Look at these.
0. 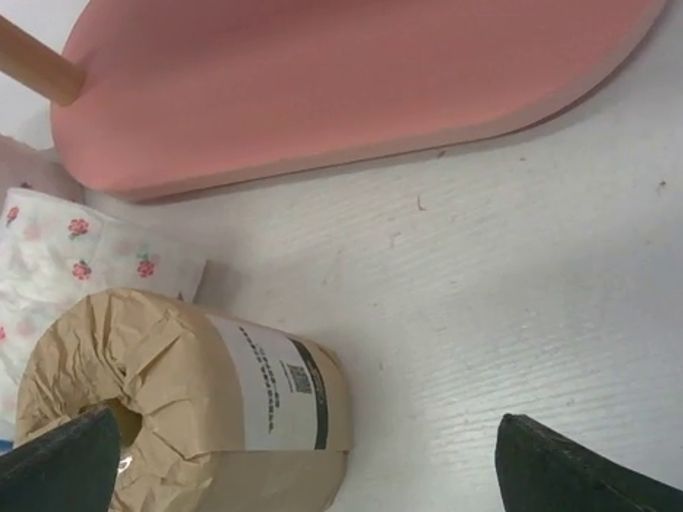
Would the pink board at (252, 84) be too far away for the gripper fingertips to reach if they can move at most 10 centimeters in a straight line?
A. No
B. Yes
B

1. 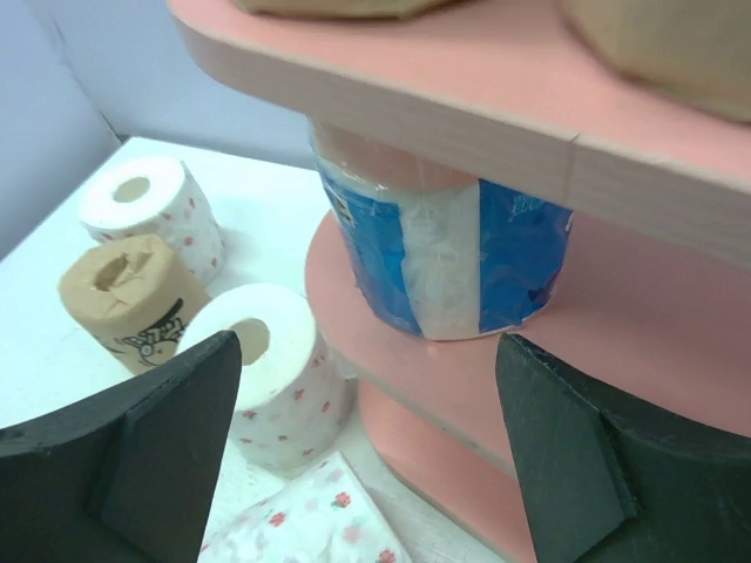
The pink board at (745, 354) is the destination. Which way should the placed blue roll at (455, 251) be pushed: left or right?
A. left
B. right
B

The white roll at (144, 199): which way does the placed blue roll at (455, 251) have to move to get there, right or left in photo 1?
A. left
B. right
A

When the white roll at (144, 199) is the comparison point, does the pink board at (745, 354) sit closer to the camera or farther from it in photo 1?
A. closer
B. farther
A

